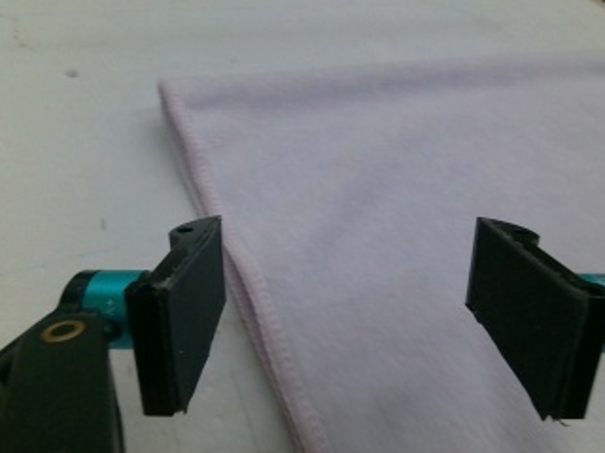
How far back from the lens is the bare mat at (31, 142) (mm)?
Estimated at 169 mm.
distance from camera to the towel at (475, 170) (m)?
Somewhere near 0.207 m.
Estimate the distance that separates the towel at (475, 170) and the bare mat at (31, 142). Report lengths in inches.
Close to 8.0 in.
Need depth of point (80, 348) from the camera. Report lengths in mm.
The camera is 61 mm from point (80, 348).
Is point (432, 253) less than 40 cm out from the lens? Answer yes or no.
yes
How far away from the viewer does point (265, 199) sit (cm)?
17.0 cm or so.
